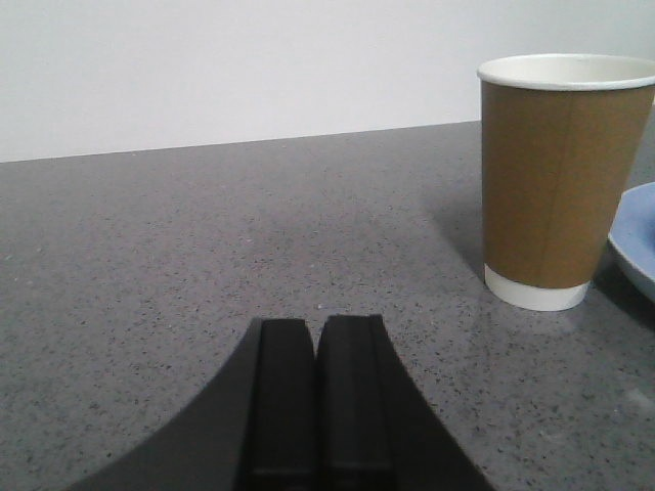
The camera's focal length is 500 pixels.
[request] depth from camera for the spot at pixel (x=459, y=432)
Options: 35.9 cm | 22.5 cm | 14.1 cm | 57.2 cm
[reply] 22.5 cm
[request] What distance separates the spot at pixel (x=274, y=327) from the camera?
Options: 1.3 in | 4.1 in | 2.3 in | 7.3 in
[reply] 4.1 in
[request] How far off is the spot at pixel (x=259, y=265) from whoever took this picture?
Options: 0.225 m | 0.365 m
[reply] 0.365 m
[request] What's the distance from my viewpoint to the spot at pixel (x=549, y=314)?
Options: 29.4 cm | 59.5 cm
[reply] 29.4 cm
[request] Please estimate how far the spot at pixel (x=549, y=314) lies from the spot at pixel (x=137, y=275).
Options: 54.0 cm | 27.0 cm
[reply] 27.0 cm
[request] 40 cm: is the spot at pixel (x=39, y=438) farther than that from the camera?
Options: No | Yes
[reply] No
